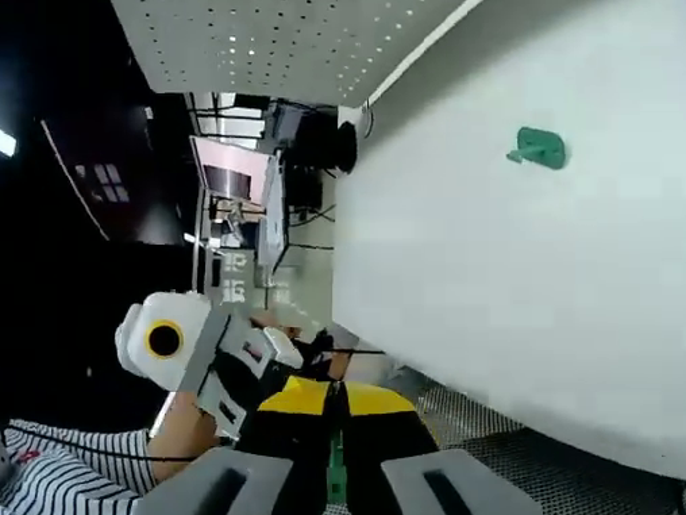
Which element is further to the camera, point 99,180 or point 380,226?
point 99,180

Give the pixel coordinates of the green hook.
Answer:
(336,468)

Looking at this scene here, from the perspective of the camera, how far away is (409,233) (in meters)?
0.334

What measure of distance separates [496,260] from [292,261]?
4.772 m

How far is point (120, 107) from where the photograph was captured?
0.403m

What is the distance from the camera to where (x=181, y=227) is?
84.8 cm

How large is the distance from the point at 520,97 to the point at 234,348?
0.285m

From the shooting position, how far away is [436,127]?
0.908 ft

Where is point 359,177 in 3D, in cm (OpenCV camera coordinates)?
(3.0, -13.9, 48.6)

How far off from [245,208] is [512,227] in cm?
491.6

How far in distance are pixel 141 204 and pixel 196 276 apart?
17.412ft

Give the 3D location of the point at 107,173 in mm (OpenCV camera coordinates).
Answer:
(-635, -222, 552)

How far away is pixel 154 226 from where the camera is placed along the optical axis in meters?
0.806

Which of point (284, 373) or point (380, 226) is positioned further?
point (380, 226)

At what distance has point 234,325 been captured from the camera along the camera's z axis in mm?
192

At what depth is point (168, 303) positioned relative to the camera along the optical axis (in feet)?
0.539

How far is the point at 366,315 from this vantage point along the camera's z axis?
0.444 metres

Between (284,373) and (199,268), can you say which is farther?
(199,268)
